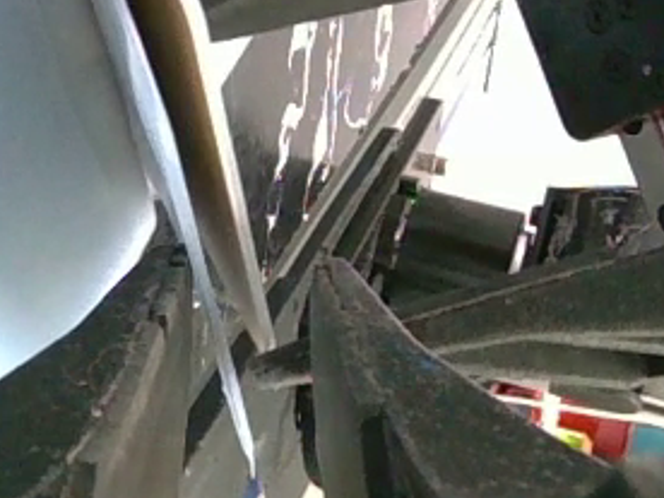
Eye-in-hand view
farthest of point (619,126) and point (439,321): point (619,126)
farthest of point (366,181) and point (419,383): point (366,181)
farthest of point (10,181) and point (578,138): point (578,138)
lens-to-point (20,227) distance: 6.4 in
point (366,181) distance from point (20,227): 11.8 in
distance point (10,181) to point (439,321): 2.7 in
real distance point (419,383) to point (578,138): 4.6 in
